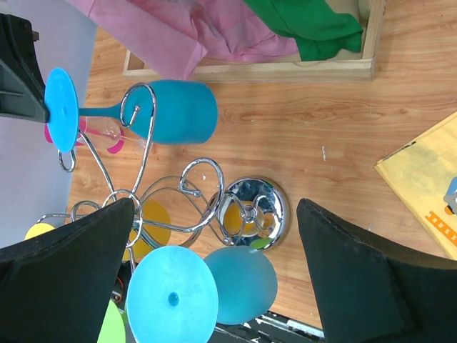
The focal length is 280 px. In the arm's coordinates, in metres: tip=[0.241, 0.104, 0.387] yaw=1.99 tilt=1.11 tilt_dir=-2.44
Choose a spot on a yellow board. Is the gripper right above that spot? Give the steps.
Yellow board: at (419, 171)
Spot straight below the gripper: (328, 213)
Gap right in the picture ≈ 0.135 m
Gap up in the picture ≈ 0.059 m
Picture right, in the arm's axes = (cos(yaw), sin(yaw)) = (cos(1.99), sin(1.99)) = (-0.407, 0.913)
Picture up, in the arm's axes = (-sin(yaw), cos(yaw)) = (-0.913, -0.407)
Move = gap right · picture right + gap up · picture up = 0.135 · (-0.407, 0.913) + 0.059 · (-0.913, -0.407) = (-0.109, 0.099) m
Goal = tip + move = (0.241, 0.104) + (-0.109, 0.099) = (0.132, 0.203) m
Length of the move = √((-0.109)² + 0.099²) = 0.147 m
Lined up (within 0.02 m)? 0.147 ≥ 0.02, so no
